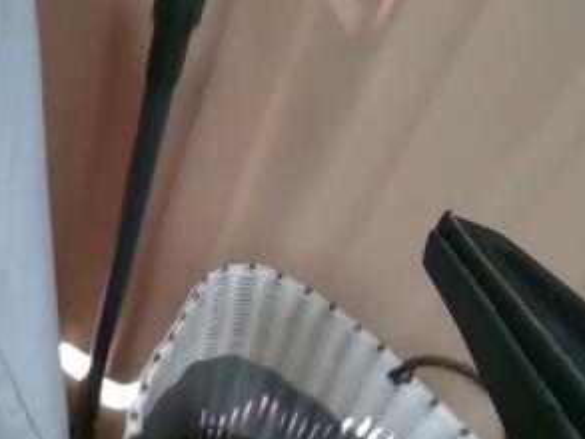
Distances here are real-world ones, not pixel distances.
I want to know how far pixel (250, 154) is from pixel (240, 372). roughly 299 millimetres
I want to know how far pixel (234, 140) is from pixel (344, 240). roughly 220 millimetres
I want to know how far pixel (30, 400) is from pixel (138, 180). roughly 204 millimetres
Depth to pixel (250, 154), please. roughly 755 millimetres
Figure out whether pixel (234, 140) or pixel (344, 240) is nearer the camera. pixel (234, 140)
